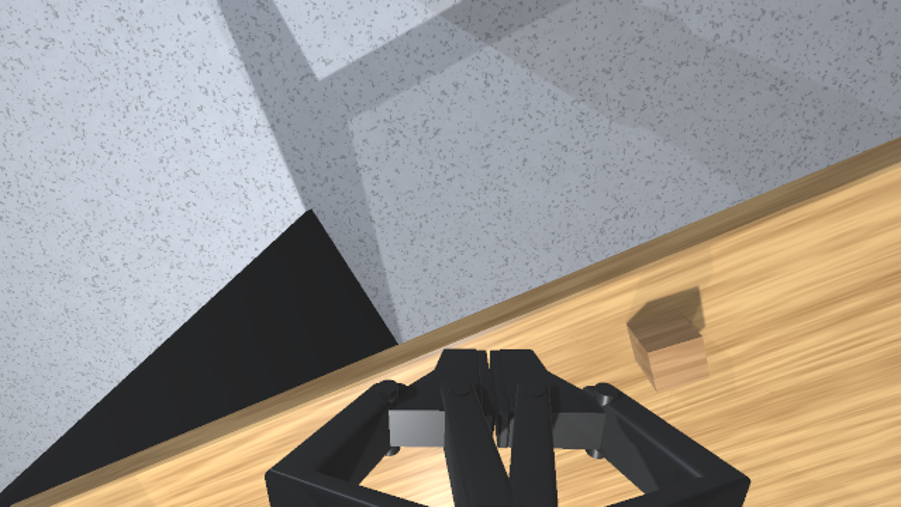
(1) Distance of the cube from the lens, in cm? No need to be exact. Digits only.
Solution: 24
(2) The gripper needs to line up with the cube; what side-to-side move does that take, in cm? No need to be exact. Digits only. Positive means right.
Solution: 12
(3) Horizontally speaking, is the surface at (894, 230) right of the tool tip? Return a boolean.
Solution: True
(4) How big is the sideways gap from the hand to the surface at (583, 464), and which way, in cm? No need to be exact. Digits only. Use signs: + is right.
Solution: 9
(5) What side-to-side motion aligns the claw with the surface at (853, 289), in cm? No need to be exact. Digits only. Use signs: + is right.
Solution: 25
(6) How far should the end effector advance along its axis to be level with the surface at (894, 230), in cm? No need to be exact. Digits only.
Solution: 14
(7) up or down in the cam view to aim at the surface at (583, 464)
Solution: down
